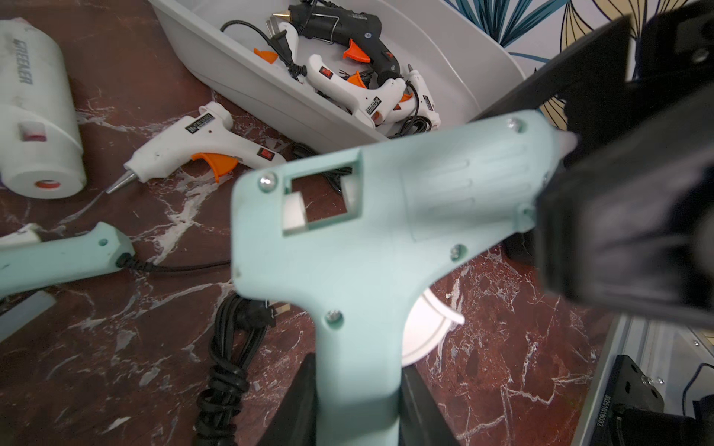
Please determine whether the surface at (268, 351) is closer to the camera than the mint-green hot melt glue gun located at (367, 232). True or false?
false
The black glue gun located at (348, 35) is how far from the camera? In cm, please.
It's roughly 37.8 cm from the lens.
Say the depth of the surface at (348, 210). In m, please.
It's 0.068 m away.
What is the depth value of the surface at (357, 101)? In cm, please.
I'd say 30.4 cm.
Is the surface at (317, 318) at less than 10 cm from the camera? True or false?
true
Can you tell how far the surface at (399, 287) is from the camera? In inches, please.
Roughly 2.7 in from the viewpoint.
